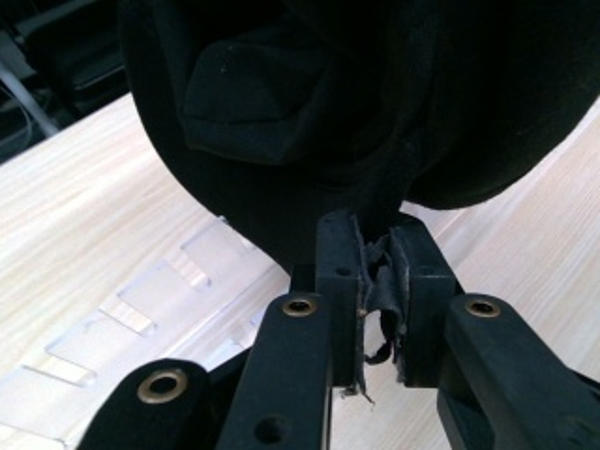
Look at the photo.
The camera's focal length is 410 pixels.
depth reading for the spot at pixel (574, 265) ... 24.4 cm
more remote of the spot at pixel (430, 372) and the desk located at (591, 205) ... the desk located at (591, 205)
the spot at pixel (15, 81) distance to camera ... 125.4 cm
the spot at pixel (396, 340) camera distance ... 8.7 cm
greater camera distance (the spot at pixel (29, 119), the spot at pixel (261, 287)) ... the spot at pixel (29, 119)
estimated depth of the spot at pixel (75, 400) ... 23.1 cm
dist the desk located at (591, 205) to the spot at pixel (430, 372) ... 26.1 cm
